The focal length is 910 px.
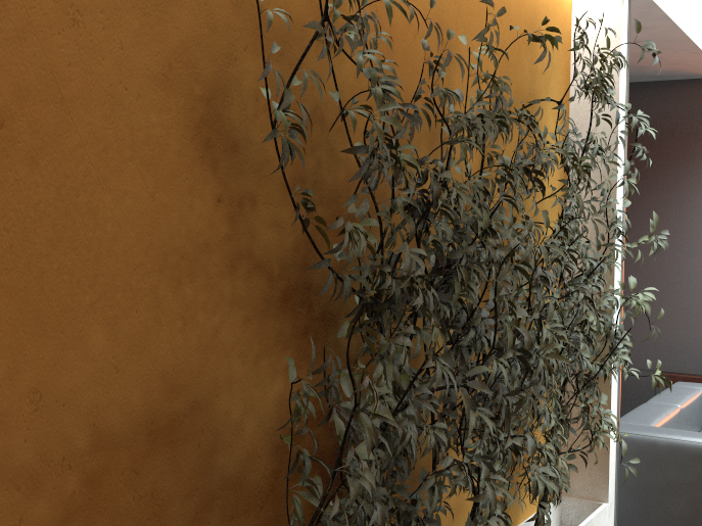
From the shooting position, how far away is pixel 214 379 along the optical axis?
2.23 m

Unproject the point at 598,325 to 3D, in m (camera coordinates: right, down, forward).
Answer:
(0.90, 0.23, 3.25)

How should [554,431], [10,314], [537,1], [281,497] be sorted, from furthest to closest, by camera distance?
[537,1]
[554,431]
[281,497]
[10,314]

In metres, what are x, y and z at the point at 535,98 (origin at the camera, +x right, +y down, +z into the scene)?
(0.84, -0.75, 4.05)

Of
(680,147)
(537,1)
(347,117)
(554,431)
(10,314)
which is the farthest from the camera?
(680,147)

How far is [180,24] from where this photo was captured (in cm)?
208

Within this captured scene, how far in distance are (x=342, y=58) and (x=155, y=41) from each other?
0.78 meters

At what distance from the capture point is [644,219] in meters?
7.40

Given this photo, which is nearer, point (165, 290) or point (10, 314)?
point (10, 314)

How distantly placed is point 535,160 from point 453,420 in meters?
0.97

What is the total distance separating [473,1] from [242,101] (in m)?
1.50

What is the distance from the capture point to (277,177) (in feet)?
7.93

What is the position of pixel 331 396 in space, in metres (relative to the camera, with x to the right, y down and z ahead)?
(-0.05, 0.32, 2.16)

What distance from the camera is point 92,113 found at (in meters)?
1.87

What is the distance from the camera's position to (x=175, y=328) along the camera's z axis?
6.92ft

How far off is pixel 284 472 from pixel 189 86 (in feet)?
3.52

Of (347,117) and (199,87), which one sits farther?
(347,117)

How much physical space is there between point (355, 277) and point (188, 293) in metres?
0.48

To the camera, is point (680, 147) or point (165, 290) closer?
point (165, 290)

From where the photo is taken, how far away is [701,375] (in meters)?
7.19

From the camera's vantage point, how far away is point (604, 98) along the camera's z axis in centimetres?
377

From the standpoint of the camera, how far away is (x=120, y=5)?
1.92 meters

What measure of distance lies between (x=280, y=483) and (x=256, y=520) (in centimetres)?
12
